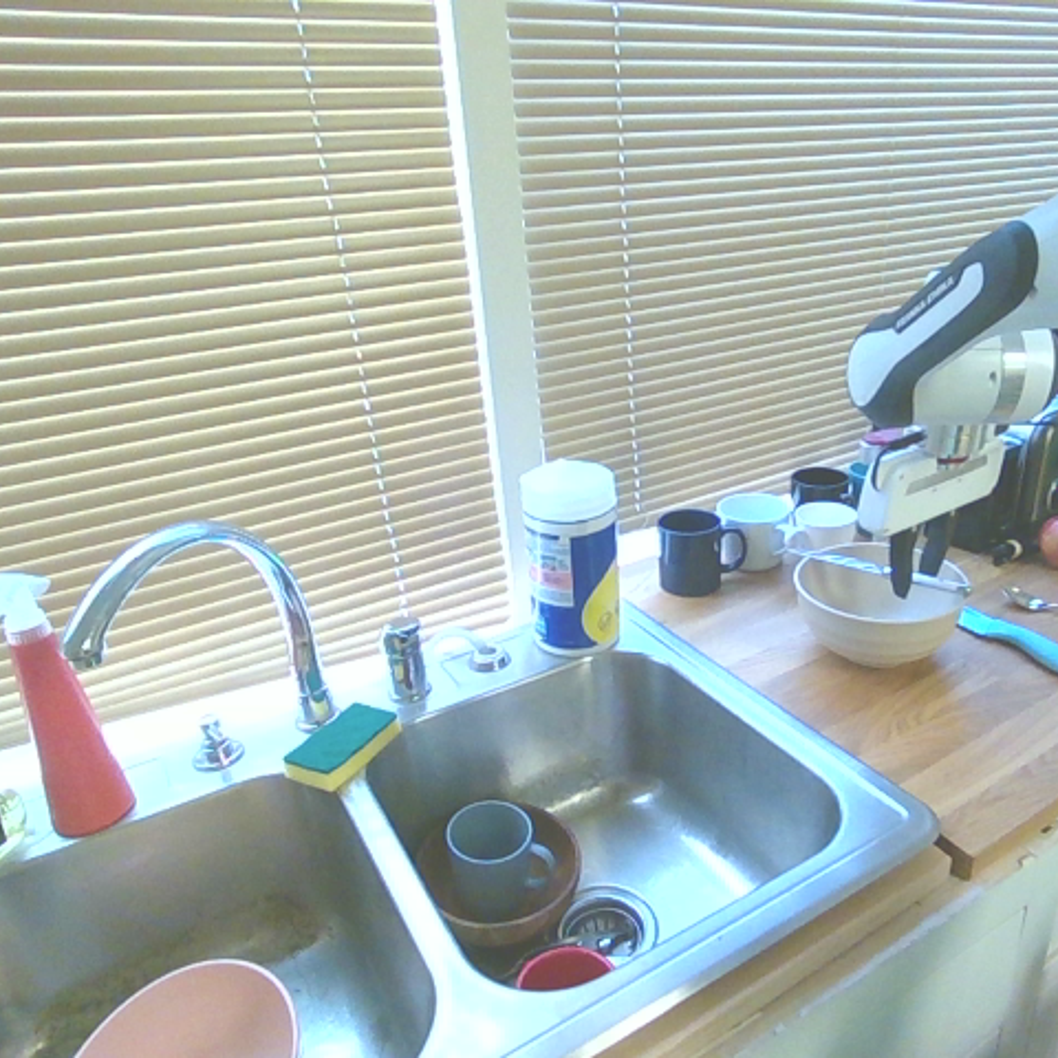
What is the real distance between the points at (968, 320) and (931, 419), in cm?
14.9
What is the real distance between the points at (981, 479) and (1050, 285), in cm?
40.6
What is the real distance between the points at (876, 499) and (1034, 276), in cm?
31.8
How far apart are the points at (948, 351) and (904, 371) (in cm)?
4.8
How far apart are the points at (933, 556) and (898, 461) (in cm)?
17.1
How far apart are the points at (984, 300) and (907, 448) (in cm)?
27.7
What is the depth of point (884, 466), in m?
0.840
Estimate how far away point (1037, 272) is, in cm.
55.8
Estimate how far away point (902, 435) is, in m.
0.871
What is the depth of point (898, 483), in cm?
83.8
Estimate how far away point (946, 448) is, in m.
0.845
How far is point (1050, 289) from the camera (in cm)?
55.7
